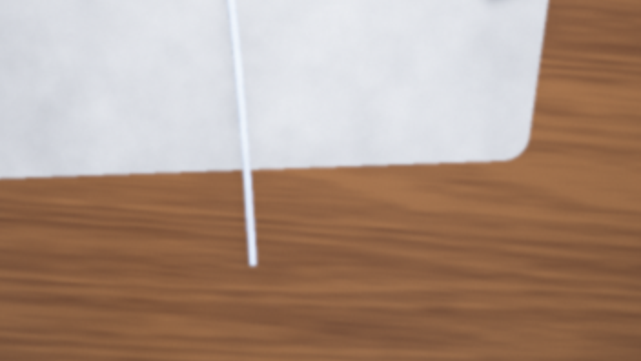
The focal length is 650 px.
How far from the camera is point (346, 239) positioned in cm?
39.3

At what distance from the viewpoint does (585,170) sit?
15.85 inches

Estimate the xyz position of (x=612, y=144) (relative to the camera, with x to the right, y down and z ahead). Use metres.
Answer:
(0.164, -0.019, 0.400)

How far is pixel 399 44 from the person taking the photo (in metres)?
0.36

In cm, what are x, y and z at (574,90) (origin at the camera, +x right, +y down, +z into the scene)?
(13.8, -4.8, 38.7)

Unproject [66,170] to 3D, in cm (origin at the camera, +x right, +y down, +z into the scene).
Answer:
(-14.4, -0.6, 35.4)

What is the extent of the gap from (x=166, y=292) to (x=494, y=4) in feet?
0.80

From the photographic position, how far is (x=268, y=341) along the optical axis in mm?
406

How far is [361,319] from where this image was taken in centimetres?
41.1

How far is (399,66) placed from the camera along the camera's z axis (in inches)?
14.46

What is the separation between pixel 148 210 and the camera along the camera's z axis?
1.210 feet

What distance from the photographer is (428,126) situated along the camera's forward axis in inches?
14.96

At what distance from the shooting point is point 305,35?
0.35m
